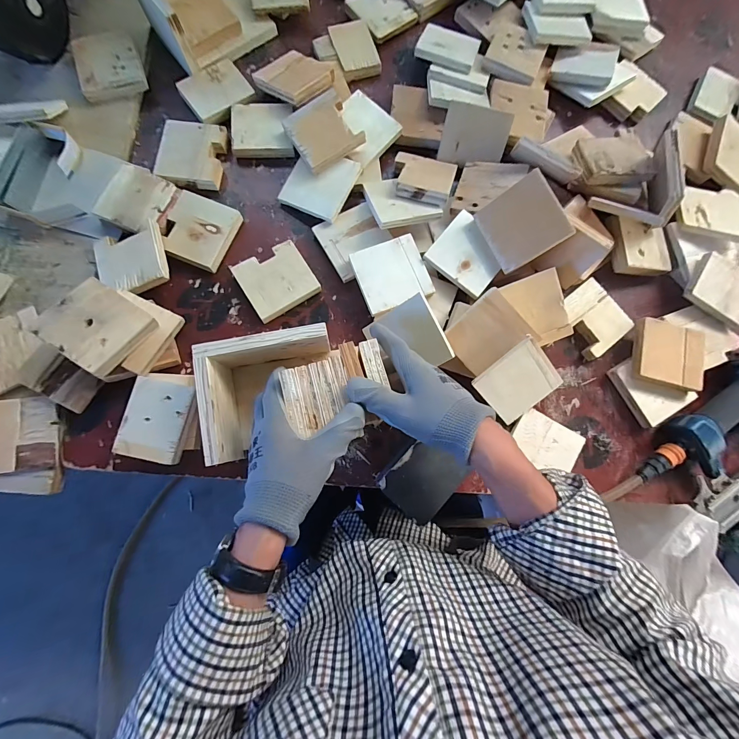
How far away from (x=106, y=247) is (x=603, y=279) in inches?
27.36

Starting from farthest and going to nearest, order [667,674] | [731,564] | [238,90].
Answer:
[731,564]
[238,90]
[667,674]

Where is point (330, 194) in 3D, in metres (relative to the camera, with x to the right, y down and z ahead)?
(-0.055, -0.243, 0.474)

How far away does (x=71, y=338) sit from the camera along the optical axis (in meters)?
0.379

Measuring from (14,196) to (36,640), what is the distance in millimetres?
1100

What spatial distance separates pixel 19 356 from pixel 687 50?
1.113m

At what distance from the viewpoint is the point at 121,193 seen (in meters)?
0.459

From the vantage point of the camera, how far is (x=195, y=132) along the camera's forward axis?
0.488 m

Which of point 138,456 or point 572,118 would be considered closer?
point 138,456

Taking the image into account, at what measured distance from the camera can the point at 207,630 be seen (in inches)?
10.01

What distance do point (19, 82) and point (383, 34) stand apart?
21.63 inches

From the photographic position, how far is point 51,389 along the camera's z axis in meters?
0.411

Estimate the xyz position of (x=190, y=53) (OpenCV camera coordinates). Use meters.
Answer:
(-0.252, -0.444, 0.483)

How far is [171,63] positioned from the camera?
531mm

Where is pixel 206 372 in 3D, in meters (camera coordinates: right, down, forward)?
(-0.171, 0.003, 0.358)

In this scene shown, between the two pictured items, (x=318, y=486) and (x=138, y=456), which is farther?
(x=138, y=456)

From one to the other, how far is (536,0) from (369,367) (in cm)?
64.4

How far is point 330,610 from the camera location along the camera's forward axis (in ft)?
1.085

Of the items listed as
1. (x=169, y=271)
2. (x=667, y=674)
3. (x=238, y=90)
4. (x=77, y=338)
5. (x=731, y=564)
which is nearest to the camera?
(x=667, y=674)

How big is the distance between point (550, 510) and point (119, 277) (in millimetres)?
555

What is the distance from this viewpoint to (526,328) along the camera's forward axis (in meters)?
0.422

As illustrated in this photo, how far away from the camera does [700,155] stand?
1.726 ft

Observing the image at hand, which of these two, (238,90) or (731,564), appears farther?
(731,564)
